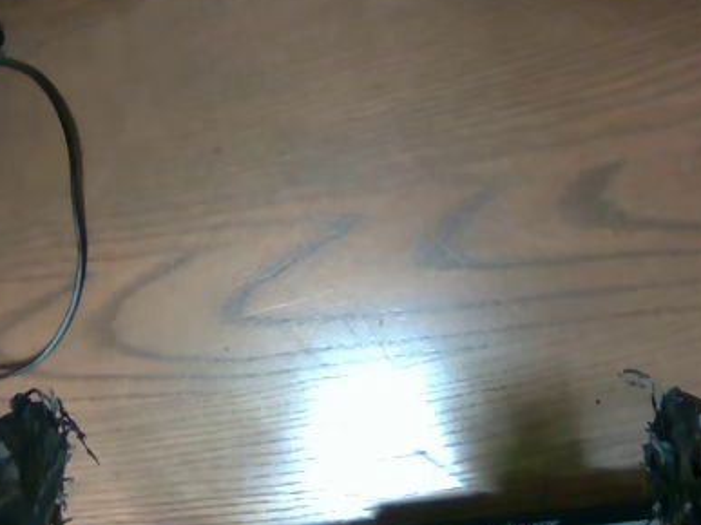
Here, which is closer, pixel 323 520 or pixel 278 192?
pixel 278 192

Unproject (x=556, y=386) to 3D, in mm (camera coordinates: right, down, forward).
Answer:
(128, 76, 368)

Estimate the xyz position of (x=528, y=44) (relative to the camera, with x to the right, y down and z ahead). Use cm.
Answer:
(10.5, -13.0, 34.4)

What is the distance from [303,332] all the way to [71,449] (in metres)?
0.200

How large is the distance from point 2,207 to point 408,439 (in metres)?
0.326

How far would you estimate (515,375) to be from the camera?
0.372m

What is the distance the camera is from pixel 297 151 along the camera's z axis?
0.374 meters

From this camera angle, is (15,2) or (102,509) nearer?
(15,2)

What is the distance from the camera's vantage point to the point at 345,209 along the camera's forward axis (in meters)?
0.374

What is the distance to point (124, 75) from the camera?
0.386 meters

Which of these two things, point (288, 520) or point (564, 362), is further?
point (288, 520)

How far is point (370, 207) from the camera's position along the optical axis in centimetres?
37.2

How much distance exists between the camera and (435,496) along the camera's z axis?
391 millimetres

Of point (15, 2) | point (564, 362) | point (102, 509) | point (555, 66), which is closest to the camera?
point (555, 66)

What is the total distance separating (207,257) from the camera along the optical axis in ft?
1.292

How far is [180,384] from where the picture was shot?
40.9 cm

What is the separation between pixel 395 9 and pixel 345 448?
283mm

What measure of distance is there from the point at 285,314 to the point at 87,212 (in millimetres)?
156

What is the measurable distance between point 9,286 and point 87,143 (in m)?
0.122

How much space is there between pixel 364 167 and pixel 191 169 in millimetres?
116

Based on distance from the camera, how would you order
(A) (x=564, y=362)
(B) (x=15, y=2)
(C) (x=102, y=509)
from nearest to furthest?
(A) (x=564, y=362) < (B) (x=15, y=2) < (C) (x=102, y=509)

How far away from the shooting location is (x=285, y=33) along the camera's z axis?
1.199 feet

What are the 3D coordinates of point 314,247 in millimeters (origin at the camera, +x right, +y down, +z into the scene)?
(-24, -10, 381)
